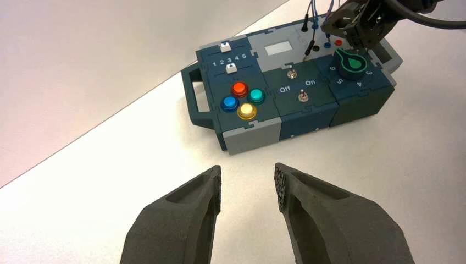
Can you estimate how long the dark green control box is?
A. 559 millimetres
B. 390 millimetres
B.
